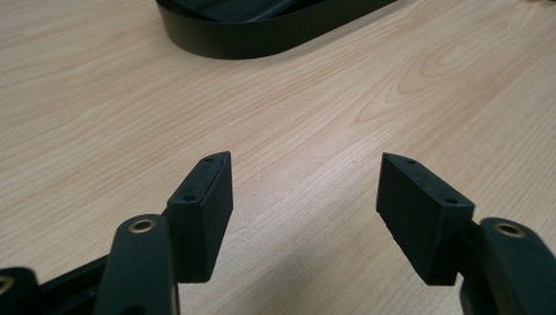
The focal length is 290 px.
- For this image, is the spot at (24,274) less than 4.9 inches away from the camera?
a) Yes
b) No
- a) Yes
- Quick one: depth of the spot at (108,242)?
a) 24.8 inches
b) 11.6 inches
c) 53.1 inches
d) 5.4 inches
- d) 5.4 inches
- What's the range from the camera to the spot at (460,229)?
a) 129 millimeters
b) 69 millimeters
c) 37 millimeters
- b) 69 millimeters
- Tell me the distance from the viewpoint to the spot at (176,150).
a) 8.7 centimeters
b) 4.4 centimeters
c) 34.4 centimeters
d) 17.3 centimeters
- d) 17.3 centimeters
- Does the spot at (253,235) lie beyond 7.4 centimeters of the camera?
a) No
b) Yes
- b) Yes
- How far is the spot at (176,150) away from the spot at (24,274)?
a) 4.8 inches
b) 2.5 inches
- a) 4.8 inches
